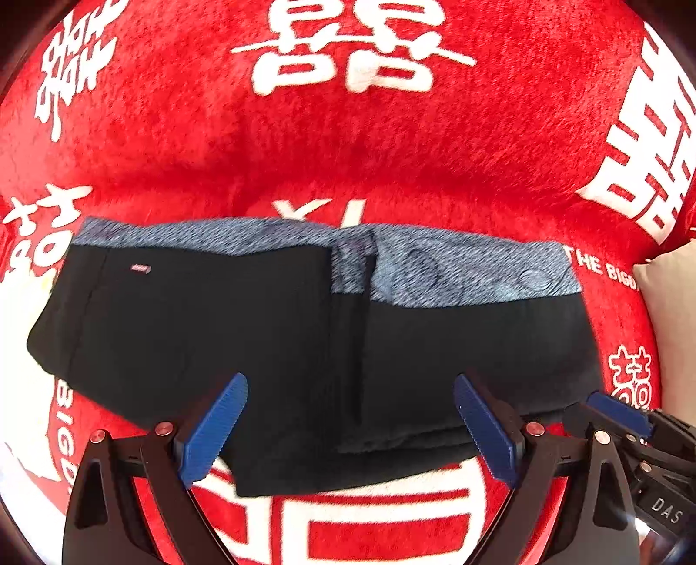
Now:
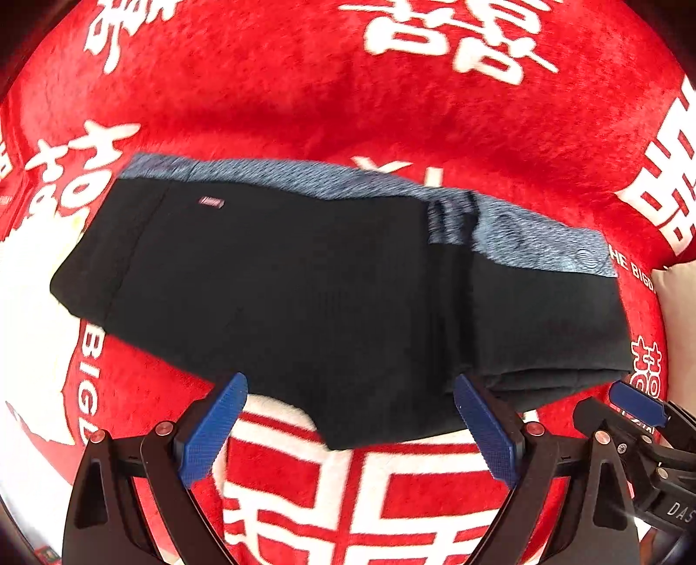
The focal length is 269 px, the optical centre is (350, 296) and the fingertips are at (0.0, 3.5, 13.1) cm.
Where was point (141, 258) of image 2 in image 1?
[93, 321]
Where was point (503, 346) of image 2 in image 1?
[397, 409]
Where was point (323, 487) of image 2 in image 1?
[252, 527]
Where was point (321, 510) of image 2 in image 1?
[254, 546]
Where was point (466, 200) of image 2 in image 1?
[368, 240]
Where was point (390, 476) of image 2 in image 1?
[309, 522]
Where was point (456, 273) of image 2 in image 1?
[354, 326]
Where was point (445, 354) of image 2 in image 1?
[340, 414]
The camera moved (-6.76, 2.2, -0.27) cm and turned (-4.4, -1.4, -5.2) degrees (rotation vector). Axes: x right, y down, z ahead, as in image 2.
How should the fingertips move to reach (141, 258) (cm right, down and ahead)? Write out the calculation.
Match in image 1: (93, 321)
Lens distortion: too large to triangulate
Estimated depth ≈ 18.4 cm
Right of the camera ≈ -18.5 cm
Down from the camera ≈ -3.4 cm
From the fingertips = (right, down, depth) − fingertips = (-18.5, -3.4, 18.4) − (0.0, 3.5, 13.1) = (-18.5, -6.9, 5.3) cm
Between the fingers? no
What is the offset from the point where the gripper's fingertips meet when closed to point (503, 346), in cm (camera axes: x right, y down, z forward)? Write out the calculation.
Match in image 1: (397, 409)
Lens distortion: too large to triangulate
Estimated depth ≈ 14.6 cm
Right of the camera ≈ 9.5 cm
Down from the camera ≈ 3.1 cm
From the fingertips = (right, down, depth) − fingertips = (9.5, 3.1, 14.6) − (0.0, 3.5, 13.1) = (9.5, -0.4, 1.5) cm
Between the fingers? no
